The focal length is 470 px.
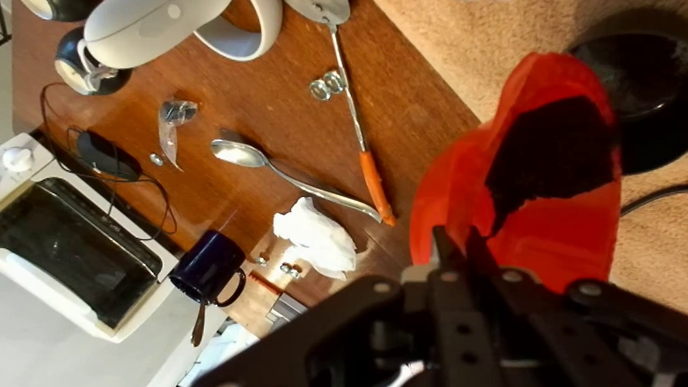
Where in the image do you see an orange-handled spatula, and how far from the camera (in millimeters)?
(372, 182), 445 millimeters

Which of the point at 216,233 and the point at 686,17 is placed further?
the point at 216,233

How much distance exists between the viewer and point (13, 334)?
158.3 centimetres

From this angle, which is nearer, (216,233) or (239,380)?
(239,380)

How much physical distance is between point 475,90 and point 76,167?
80.9 centimetres

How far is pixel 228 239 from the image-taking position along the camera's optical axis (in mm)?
800

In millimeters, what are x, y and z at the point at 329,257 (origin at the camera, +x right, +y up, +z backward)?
(-18, -81, -596)

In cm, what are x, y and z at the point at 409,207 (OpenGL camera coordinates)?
(6.5, -1.4, -46.5)

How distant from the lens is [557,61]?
175mm

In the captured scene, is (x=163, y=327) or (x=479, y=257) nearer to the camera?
(x=479, y=257)

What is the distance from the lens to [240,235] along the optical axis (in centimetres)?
76.7

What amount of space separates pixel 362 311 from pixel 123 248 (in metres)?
0.937

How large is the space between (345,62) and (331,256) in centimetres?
28.6

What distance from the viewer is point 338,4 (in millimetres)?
321

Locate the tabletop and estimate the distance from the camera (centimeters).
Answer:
(398, 111), 38.1 centimeters

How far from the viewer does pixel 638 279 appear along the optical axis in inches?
14.31

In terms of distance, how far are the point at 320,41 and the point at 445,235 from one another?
0.856 ft

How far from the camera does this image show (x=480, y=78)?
30.8 centimetres

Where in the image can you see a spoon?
[305, 186]

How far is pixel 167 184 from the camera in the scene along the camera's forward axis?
29.96 inches

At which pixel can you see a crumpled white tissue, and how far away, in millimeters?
[316,236], 576 millimeters
